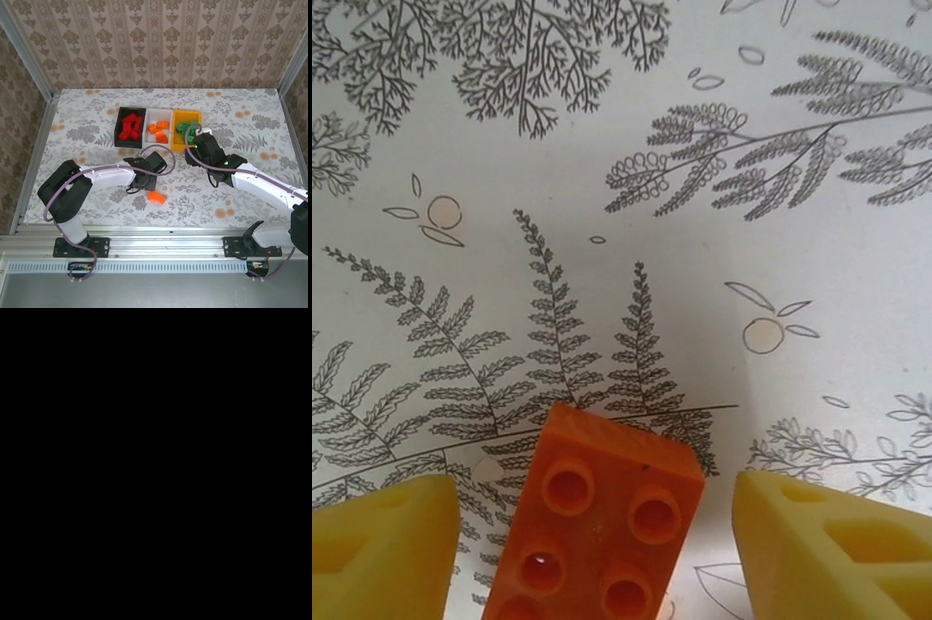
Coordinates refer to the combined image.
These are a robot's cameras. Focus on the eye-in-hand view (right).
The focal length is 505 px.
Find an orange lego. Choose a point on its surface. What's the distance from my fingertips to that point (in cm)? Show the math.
Where the fingertips would meet: at (595, 494), depth ~ 9.4 cm
Orange lego: at (595, 518), depth ~ 9.2 cm
Forward = object depth - fingertip depth = 9.2 - 9.4 = -0.2 cm
Right of the fingertips ~ 0.0 cm
Down from the fingertips ~ 0.4 cm
Total distance = sqrt(forward**2 + right**2 + down**2) = sqrt((-0.2)**2 + 0.0**2 + 0.4**2) = 0.4 cm
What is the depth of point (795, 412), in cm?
10.9
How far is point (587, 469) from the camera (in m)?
0.090
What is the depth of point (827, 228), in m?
0.105
